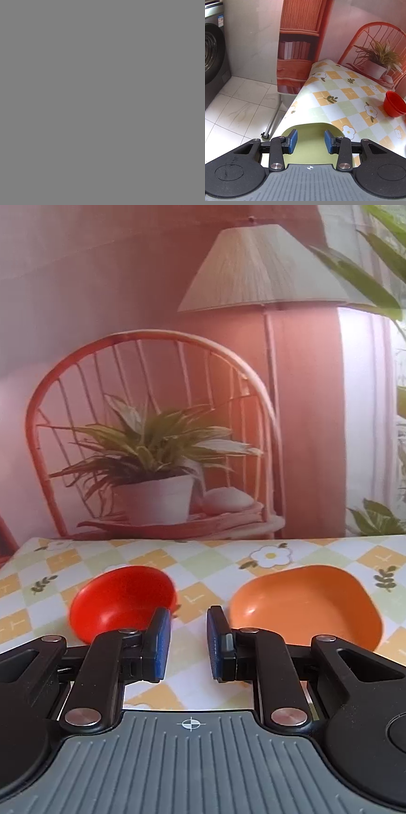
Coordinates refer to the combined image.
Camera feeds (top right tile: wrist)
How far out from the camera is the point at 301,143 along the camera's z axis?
0.780 feet

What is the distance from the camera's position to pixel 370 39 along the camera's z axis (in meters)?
0.43

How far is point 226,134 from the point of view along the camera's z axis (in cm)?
68.9

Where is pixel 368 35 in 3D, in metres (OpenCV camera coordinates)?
(0.293, -0.310, 0.424)

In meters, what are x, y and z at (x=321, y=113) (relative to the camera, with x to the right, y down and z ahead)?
(0.044, 0.035, 0.311)

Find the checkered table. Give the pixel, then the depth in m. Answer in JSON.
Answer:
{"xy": [343, 99], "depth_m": 0.368}

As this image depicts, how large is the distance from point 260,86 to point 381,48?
1.04 meters

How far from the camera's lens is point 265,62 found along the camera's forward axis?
0.96m

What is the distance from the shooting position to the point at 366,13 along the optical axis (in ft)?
1.12

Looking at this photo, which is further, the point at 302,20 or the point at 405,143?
the point at 302,20

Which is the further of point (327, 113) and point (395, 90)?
point (395, 90)

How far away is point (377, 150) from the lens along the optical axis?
72 mm

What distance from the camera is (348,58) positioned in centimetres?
55.5

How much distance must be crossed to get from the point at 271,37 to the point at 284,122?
777 millimetres

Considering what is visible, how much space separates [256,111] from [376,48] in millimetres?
934

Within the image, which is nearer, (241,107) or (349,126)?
(349,126)

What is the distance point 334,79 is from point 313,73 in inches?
3.84

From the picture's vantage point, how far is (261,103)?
0.94 metres
